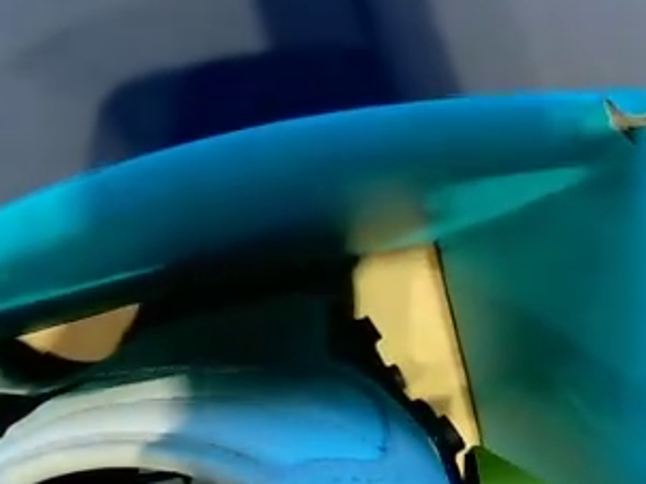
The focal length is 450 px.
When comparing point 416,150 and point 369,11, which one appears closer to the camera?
point 416,150

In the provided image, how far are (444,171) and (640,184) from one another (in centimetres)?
3.5

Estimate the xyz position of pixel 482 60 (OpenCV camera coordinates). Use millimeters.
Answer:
(77, -95, 208)

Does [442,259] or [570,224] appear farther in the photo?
[442,259]

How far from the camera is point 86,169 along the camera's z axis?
7.66 inches

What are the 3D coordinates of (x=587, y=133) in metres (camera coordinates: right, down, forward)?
(0.041, -0.018, 0.061)

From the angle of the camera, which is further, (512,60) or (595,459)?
(512,60)

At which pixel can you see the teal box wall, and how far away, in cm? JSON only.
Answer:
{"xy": [585, 310], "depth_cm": 9.0}

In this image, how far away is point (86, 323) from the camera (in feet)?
0.601

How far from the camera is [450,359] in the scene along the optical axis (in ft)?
0.621

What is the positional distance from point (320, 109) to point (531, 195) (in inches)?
4.95

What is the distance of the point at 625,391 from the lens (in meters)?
0.078

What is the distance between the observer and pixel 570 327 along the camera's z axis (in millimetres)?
98

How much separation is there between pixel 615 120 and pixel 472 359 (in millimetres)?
138

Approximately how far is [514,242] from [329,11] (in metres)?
0.156

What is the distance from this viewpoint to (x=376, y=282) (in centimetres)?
19.1

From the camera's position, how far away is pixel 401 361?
0.618 ft

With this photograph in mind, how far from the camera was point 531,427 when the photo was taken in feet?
0.435
